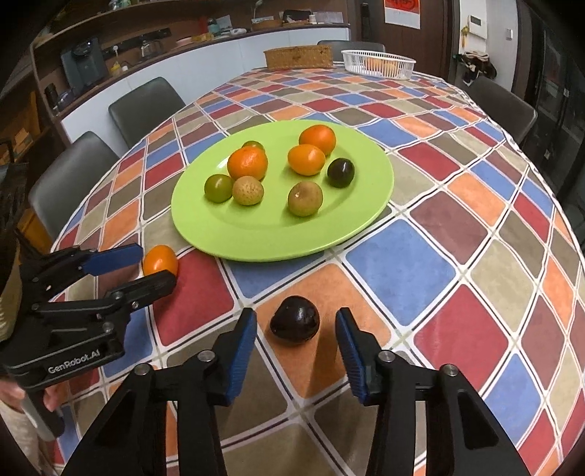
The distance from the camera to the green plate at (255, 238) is 6.4 inches.
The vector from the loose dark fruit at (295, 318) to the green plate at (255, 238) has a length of 2.7 inches.
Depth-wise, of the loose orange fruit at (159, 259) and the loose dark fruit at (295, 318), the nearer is the loose dark fruit.
